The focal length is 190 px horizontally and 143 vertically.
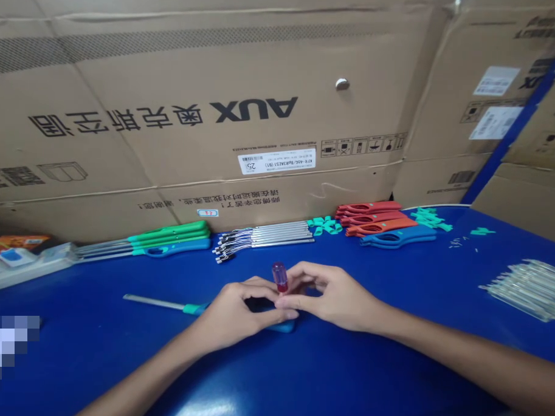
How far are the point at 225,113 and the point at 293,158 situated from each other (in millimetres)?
143

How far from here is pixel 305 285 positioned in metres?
0.259

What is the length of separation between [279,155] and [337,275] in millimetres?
280

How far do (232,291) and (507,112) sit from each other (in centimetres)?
64.4

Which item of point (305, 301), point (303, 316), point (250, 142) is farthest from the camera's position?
point (250, 142)

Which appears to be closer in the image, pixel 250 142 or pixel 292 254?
pixel 250 142

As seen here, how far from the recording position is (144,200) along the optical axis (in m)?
0.404

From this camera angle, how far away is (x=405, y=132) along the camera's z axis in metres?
0.372

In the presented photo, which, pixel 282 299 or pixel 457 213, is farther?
pixel 457 213

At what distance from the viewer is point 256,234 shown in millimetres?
445

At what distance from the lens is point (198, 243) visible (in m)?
0.427

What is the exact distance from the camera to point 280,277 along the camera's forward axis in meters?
0.203

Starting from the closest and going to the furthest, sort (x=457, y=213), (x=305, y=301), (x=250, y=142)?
(x=305, y=301) < (x=250, y=142) < (x=457, y=213)

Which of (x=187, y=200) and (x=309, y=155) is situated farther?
(x=187, y=200)

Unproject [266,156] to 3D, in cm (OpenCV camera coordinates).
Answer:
(-1.9, -12.5, 36.2)

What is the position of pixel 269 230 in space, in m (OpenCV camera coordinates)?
(-0.018, 0.070, 0.458)

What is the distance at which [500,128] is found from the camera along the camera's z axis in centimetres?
39.5

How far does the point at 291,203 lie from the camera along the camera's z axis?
449 millimetres

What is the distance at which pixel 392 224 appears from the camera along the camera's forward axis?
1.324ft

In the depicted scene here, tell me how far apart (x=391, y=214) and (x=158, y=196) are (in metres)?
0.508

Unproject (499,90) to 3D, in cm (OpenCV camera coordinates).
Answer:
(39.8, -27.8, 34.4)

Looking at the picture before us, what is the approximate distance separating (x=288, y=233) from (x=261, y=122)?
290mm

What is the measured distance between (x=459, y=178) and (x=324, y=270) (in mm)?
517
